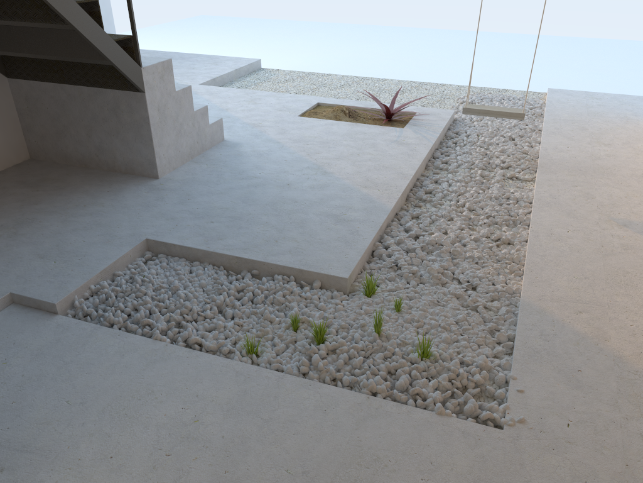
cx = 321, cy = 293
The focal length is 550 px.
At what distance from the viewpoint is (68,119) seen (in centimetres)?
388

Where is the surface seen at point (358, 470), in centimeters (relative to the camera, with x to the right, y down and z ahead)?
(13, 59, 186)

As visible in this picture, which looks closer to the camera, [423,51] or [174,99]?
[174,99]

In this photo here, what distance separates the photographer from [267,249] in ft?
9.92

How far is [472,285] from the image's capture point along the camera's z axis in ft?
9.56

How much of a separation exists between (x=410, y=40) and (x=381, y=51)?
1.78 metres

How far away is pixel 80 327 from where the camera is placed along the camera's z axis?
2517 millimetres

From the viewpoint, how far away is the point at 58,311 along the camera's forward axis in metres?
2.60

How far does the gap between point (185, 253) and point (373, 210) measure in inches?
46.6

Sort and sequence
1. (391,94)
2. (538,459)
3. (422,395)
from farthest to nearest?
1. (391,94)
2. (422,395)
3. (538,459)

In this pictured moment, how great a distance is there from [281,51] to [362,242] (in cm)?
1039

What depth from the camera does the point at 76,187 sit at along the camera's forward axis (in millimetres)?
3736

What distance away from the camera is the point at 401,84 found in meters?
6.81

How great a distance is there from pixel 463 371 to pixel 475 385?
0.32 ft

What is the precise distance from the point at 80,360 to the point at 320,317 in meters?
1.06

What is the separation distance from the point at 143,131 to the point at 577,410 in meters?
3.09

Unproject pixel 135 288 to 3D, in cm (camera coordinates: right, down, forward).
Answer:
(-93, -3, 277)

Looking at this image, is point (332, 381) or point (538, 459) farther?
point (332, 381)

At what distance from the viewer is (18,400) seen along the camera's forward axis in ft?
6.96

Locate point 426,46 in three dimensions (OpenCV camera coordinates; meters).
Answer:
(2.42, -5.70, 12.81)

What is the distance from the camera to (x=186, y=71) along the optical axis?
6832mm

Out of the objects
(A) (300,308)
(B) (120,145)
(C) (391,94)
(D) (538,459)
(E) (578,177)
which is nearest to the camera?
(D) (538,459)

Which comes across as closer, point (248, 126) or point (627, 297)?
point (627, 297)
